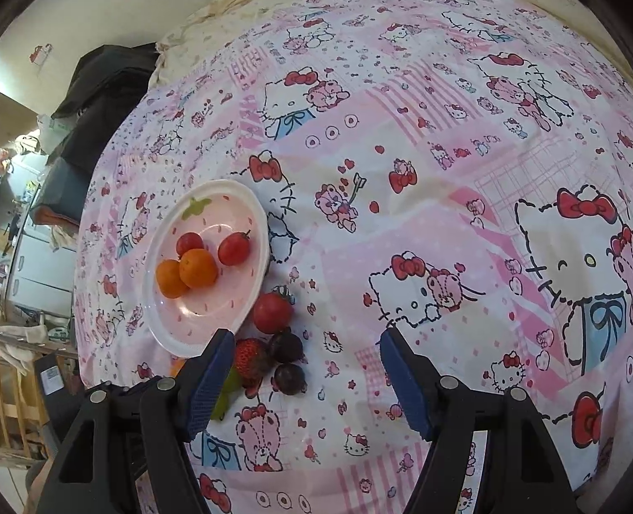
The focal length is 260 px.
The camera sees pixel (x=200, y=188) at a depth of 28.1 cm.
The camera sees pixel (x=381, y=240) at a depth of 19.2 cm.
The camera sees pixel (x=296, y=140) at a depth of 24.9 cm.
